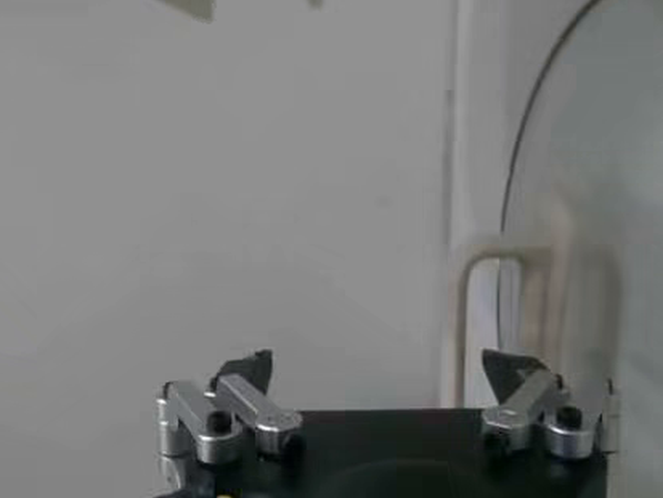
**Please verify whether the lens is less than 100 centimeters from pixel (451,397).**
Yes

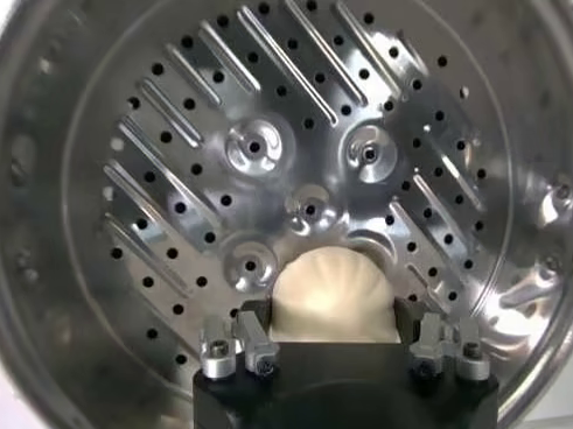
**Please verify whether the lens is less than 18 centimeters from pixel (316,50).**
No

